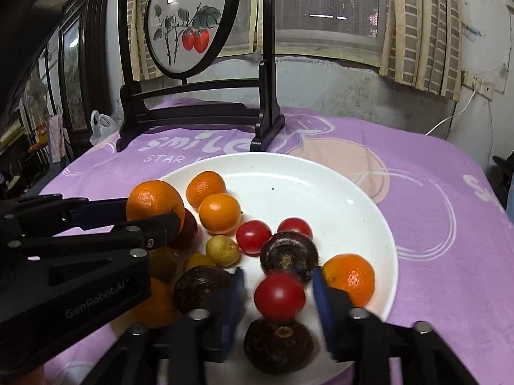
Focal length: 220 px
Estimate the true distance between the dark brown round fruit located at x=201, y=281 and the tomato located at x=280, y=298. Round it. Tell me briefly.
Around 6cm, point to point.

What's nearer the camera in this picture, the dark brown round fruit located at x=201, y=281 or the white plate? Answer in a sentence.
It's the dark brown round fruit.

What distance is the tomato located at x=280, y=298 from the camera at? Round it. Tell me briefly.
Roughly 10cm from the viewpoint.

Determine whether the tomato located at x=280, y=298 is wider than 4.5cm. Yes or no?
no

